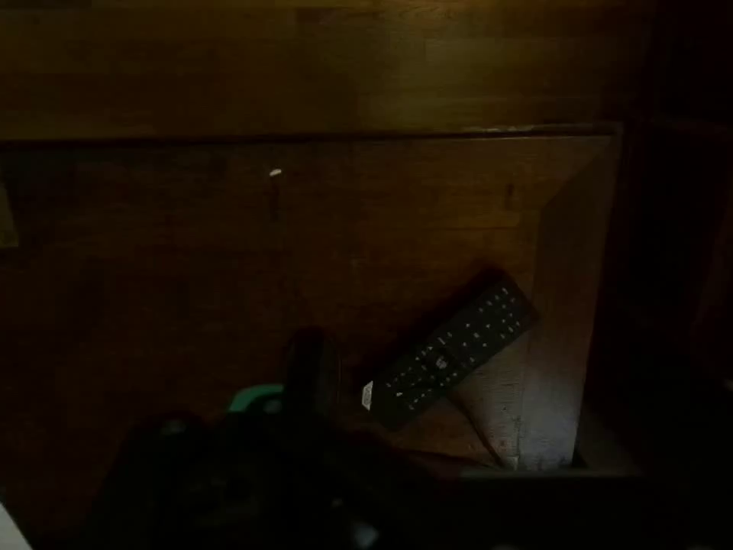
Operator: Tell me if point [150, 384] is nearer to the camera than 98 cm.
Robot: Yes
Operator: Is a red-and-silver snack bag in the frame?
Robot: No
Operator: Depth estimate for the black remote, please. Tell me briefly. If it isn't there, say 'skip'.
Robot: Roughly 45.6 cm from the viewpoint.
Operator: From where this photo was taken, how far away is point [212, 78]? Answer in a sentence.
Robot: It's roughly 37.9 cm from the lens.
